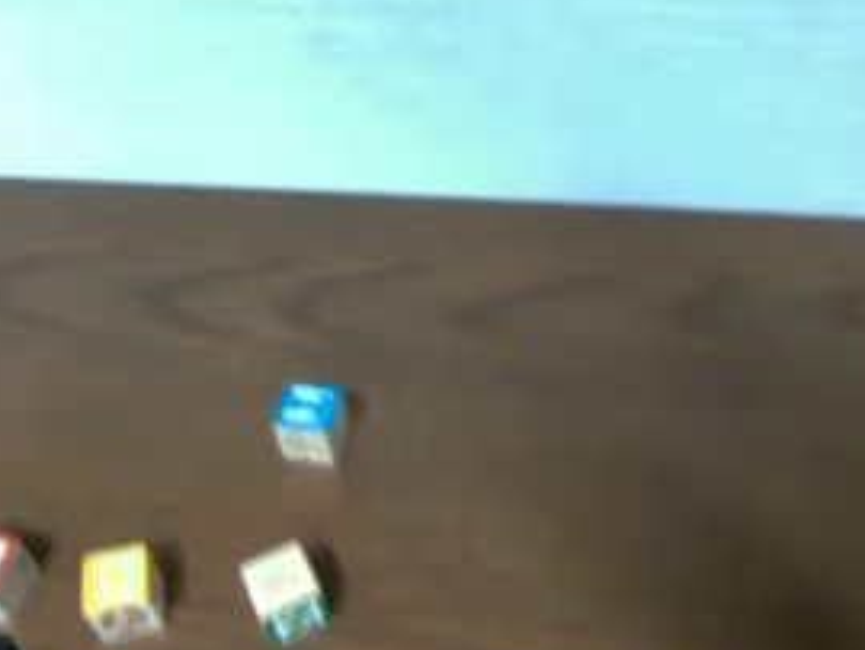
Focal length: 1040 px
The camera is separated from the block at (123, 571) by 49 centimeters.
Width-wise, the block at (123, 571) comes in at 4 centimeters.
